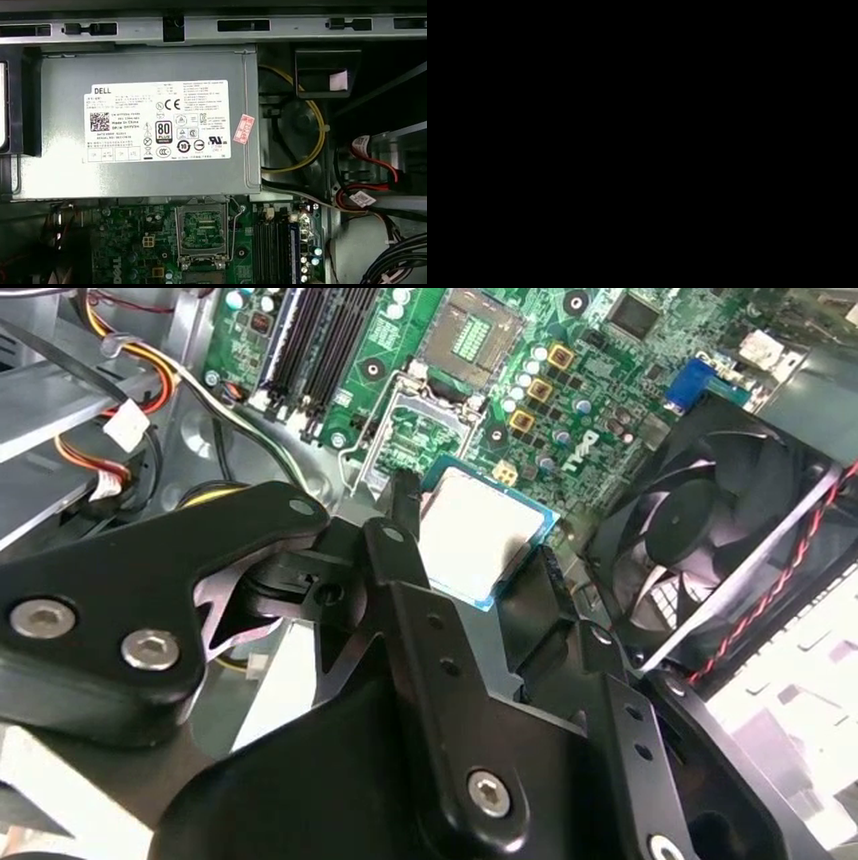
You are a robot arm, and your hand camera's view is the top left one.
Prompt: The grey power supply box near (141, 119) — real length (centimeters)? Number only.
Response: 11.2

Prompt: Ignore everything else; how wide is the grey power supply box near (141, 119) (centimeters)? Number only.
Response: 7.8

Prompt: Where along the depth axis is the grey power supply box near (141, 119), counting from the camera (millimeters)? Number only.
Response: 170

